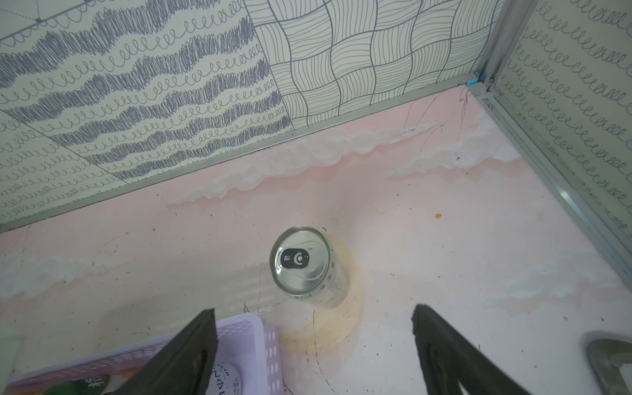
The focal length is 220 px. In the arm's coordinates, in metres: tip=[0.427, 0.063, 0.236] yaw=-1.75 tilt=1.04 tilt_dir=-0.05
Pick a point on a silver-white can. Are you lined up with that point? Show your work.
Silver-white can: at (308, 273)
Spot straight below the gripper: (352, 335)
Gap right in the picture ≈ -0.022 m
Gap up in the picture ≈ 0.037 m
Picture right, in the arm's axes = (cos(yaw), sin(yaw)) = (cos(-1.75), sin(-1.75)) = (-0.178, -0.984)
Picture up, in the arm's axes = (-sin(yaw), cos(yaw)) = (0.984, -0.178)
Move = gap right × picture right + gap up × picture up = -0.022 × (-0.178, -0.984) + 0.037 × (0.984, -0.178) = (0.040, 0.015) m
New position = tip + move = (0.427, 0.063) + (0.040, 0.015) = (0.467, 0.078) m
Length of the move = √(0.040² + 0.015²) = 0.043 m
Lined up (within 0.02 m)? 0.043 ≥ 0.02, so no
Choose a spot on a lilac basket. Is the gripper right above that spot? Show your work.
Lilac basket: at (247, 336)
Spot straight below the gripper: (352, 335)
Gap right in the picture ≈ -0.142 m
Gap up in the picture ≈ -0.002 m
Picture right, in the arm's axes = (cos(yaw), sin(yaw)) = (cos(-1.75), sin(-1.75)) = (-0.178, -0.984)
Picture up, in the arm's axes = (-sin(yaw), cos(yaw)) = (0.984, -0.178)
Move = gap right × picture right + gap up × picture up = -0.142 × (-0.178, -0.984) + (-0.002) × (0.984, -0.178) = (0.023, 0.140) m
New position = tip + move = (0.427, 0.063) + (0.023, 0.140) = (0.450, 0.203) m
Length of the move = √(0.023² + 0.140²) = 0.142 m
Lined up (within 0.02 m)? 0.142 ≥ 0.02, so no
